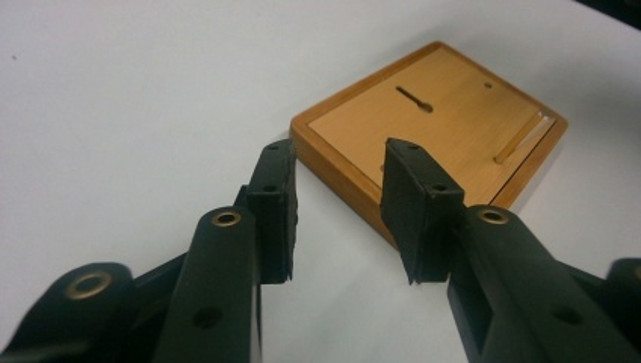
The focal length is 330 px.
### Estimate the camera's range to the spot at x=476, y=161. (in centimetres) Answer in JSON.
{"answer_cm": 20.0}

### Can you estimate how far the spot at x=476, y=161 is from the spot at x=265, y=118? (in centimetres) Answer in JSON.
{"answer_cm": 13.7}

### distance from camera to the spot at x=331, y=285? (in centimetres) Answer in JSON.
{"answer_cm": 16.0}

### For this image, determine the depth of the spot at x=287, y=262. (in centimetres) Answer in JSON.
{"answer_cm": 8.7}

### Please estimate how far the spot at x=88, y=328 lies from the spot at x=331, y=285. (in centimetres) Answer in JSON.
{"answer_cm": 12.0}

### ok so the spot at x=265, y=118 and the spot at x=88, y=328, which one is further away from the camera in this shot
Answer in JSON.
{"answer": "spot at x=265, y=118"}

